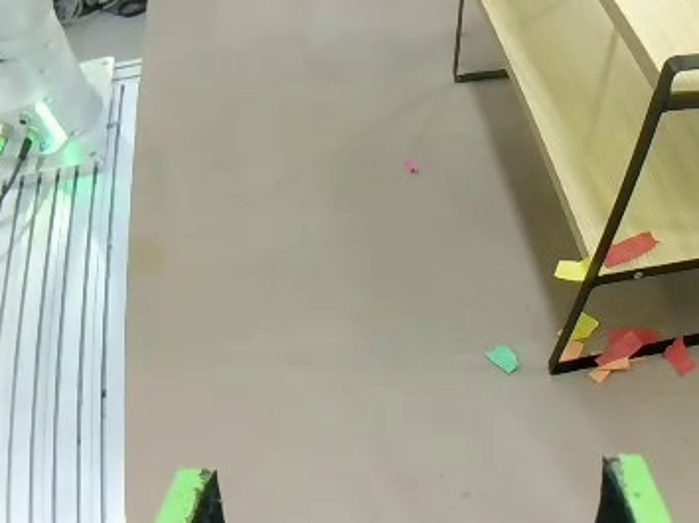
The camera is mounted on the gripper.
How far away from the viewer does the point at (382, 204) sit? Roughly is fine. The camera is 746mm from the point at (382, 204).
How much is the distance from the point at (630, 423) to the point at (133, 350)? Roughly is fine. The distance is about 472mm.
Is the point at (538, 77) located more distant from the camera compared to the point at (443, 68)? No.
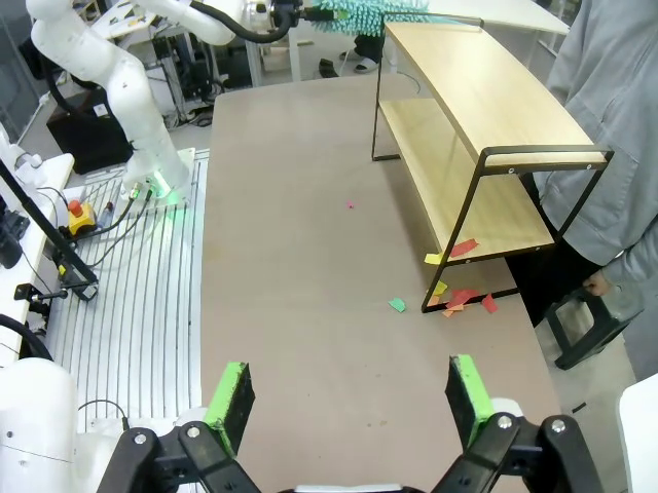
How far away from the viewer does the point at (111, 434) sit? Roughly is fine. The camera is 614mm from the point at (111, 434).
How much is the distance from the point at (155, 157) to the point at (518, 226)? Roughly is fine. The distance is about 882mm.
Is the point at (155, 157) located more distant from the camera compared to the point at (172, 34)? No.
